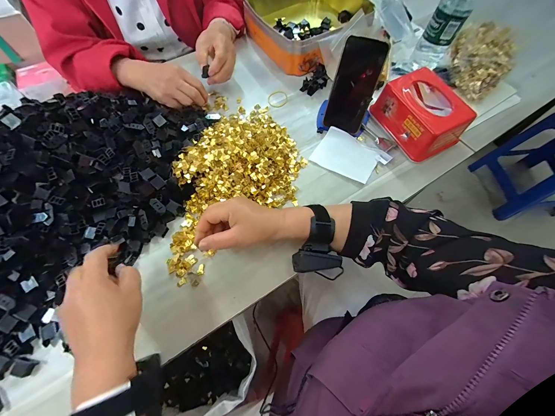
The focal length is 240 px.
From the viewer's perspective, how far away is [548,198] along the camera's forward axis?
918 mm

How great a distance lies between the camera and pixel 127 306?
0.271m

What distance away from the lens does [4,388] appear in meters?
0.302

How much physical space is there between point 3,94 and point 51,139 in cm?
124.8

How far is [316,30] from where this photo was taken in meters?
0.607

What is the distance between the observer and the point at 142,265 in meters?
0.373

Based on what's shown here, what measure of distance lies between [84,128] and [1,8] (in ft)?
4.387

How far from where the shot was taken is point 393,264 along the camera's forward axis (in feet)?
1.077

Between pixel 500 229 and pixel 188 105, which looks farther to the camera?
pixel 500 229

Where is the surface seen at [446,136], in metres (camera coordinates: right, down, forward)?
(0.339, -0.144, 0.478)

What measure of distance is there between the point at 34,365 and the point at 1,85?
4.747 ft

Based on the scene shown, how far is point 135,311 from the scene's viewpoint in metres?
0.275

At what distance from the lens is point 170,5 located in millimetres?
579

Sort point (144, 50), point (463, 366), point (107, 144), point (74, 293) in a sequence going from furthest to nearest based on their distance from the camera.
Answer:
1. point (144, 50)
2. point (107, 144)
3. point (74, 293)
4. point (463, 366)

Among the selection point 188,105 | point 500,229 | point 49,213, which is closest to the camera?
point 49,213

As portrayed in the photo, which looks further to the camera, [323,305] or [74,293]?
[323,305]

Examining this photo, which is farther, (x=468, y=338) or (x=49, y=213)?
(x=49, y=213)

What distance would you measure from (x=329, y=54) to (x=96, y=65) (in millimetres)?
479

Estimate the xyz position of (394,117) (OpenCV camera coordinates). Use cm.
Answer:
(22.4, -17.3, 45.4)

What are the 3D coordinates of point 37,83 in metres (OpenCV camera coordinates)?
(-1.163, -0.603, 1.153)

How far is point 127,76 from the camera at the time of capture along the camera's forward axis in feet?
1.569

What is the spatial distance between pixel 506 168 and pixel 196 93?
4.423 ft

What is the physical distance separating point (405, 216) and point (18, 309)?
543mm
